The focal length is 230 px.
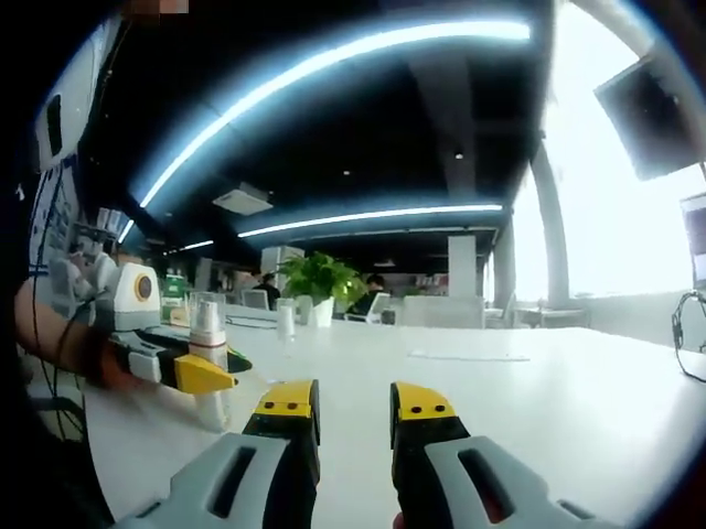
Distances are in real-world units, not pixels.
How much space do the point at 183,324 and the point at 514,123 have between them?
10.252 feet

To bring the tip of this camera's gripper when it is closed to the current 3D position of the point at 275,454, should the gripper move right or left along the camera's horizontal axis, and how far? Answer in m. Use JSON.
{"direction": "left", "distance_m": 0.036}

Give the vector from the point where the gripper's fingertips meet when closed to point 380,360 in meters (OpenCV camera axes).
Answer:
(0.024, 0.130, 0.332)

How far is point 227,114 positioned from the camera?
1.629 meters

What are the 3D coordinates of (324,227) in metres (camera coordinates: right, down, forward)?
(-0.814, -0.942, 4.886)

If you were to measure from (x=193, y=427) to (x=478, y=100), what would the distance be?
8.914 ft

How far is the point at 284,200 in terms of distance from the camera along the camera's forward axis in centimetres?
378.1

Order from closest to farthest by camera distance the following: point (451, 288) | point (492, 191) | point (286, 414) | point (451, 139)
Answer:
point (286, 414) → point (451, 139) → point (492, 191) → point (451, 288)

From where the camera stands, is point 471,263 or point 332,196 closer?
point 332,196

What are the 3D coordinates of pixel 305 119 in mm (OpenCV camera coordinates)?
(-638, -1675, 2120)

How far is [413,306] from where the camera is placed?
51.26 inches

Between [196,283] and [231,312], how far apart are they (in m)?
4.876

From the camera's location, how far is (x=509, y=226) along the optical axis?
3.657 meters

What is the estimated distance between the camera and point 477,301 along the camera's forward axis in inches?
44.95

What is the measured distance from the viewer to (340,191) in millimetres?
3532

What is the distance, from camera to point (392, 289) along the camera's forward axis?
215.45 inches

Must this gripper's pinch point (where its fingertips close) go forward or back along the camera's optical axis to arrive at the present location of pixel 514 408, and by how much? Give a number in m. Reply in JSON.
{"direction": "forward", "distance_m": 0.072}

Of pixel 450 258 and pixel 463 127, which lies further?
pixel 450 258

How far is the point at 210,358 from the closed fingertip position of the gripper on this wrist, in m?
0.129

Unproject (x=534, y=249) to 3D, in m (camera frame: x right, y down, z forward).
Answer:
(2.275, -0.295, 2.495)

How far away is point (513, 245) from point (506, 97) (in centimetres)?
259.7

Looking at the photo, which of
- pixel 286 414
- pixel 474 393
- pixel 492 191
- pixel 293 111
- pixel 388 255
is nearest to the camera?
pixel 286 414

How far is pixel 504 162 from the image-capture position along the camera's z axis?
246.8 centimetres

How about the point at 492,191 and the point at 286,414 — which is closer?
the point at 286,414

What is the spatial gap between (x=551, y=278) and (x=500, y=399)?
2.492m

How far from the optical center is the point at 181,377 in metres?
0.118

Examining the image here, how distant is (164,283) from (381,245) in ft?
16.953
